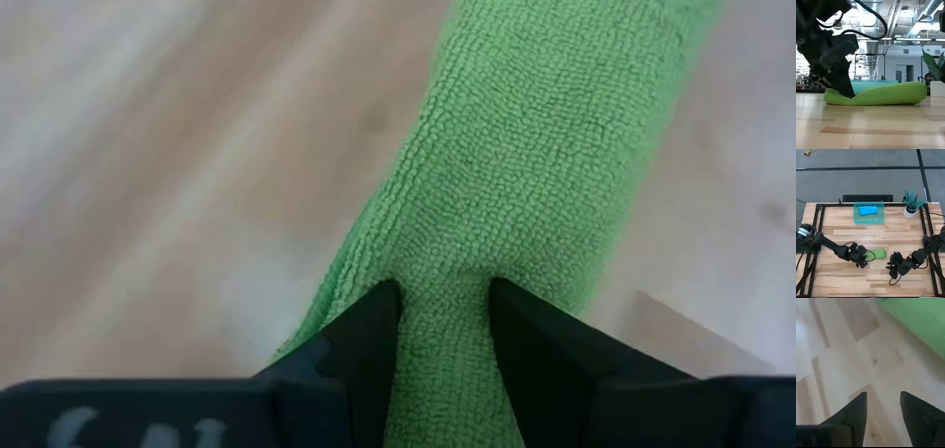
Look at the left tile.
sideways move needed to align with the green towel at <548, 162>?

3.1cm to the right

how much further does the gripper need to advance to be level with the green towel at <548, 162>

1.6cm

